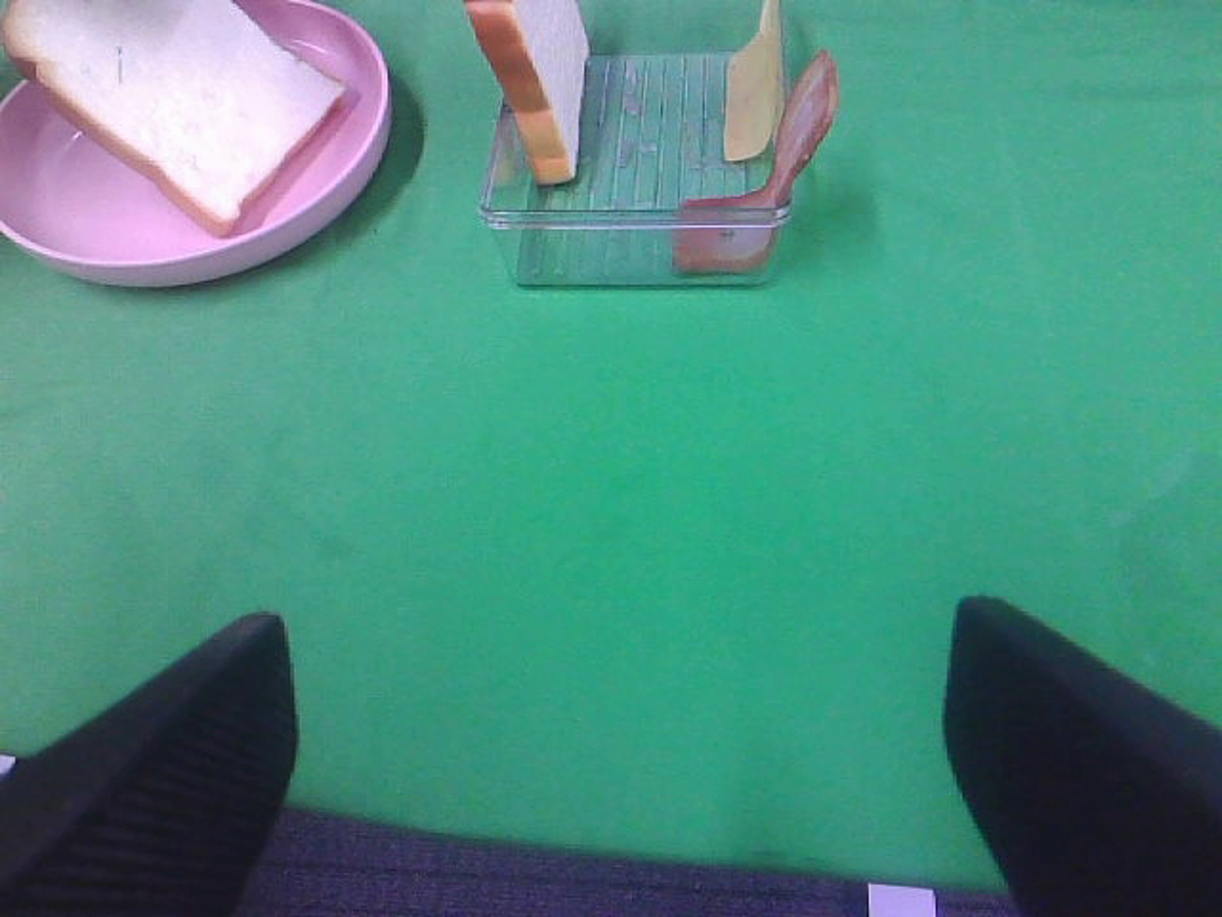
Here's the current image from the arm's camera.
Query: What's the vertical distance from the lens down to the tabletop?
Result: 32.4 centimeters
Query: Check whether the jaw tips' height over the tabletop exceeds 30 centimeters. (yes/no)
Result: No
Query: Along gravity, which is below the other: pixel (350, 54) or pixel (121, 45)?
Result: Pixel (350, 54)
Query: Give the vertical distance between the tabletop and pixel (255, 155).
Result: 2.7 centimeters
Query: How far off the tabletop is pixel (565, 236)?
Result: 3.2 centimeters
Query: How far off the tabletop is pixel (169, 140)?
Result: 3.2 centimeters
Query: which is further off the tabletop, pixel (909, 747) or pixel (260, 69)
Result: Pixel (260, 69)
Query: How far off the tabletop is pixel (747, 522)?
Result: 0.0 centimeters
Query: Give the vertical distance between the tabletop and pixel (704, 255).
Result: 2.2 centimeters
